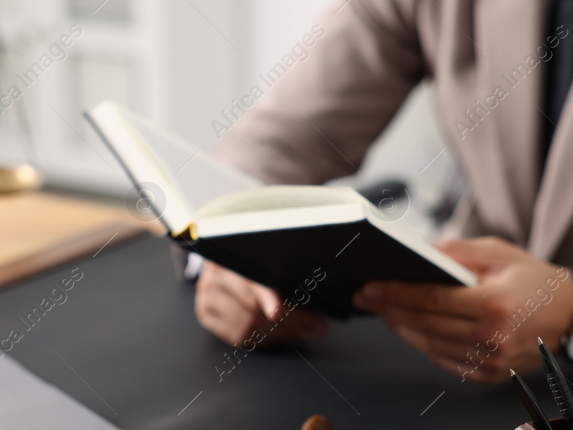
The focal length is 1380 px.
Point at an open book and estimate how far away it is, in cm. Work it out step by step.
Position in the image: (272, 221)
Edges: (86, 113), (470, 285)
Size in pixels = sqrt((470 - 86)^2 + (285 - 113)^2) = 421 px
True size ≈ 29.2 cm
Distance from the camera = focal length * true size / size in pixels = 1380 * 29.2 / 421 = 95.7 cm
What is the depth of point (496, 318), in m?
1.040
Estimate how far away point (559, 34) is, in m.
1.257
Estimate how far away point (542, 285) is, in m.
1.061
